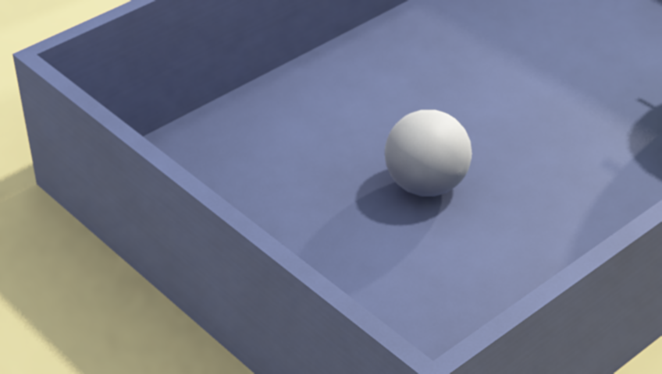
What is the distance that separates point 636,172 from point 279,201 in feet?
0.56

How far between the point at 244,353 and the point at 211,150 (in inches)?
5.48

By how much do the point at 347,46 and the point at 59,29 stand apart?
0.518 feet

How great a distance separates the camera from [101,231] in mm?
624

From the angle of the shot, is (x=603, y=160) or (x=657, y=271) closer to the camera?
(x=657, y=271)

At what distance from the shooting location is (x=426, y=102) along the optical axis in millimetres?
701

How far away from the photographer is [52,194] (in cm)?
64.9

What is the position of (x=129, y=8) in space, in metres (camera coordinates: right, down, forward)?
(-0.092, -0.082, 0.637)

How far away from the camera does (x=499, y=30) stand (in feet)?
2.46

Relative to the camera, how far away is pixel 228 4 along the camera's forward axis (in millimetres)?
677

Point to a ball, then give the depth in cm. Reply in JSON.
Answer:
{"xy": [428, 153], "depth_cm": 61.9}

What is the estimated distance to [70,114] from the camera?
23.29 inches

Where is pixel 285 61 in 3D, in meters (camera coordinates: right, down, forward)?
(-0.024, -0.065, 0.727)

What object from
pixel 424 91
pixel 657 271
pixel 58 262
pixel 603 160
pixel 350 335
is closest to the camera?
pixel 350 335

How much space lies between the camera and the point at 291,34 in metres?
0.72

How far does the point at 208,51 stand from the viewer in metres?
0.68

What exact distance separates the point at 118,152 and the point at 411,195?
14.7 cm

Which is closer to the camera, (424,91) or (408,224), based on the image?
(408,224)
